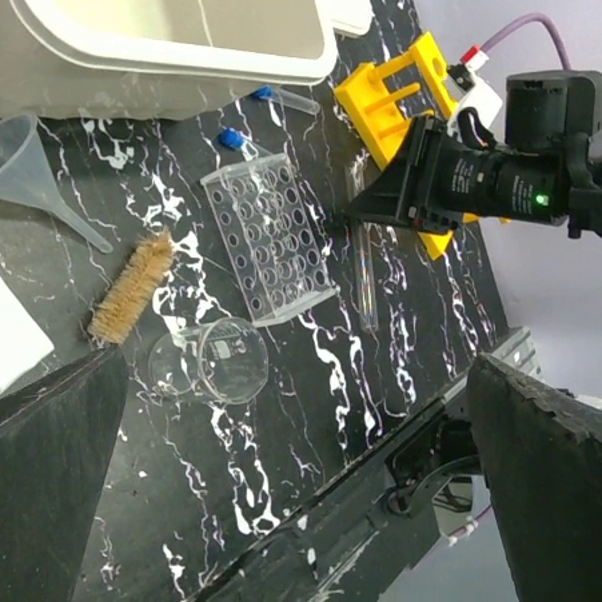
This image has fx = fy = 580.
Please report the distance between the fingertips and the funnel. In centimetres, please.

roughly 25.6 cm

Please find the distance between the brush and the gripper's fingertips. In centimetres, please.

roughly 26.2 cm

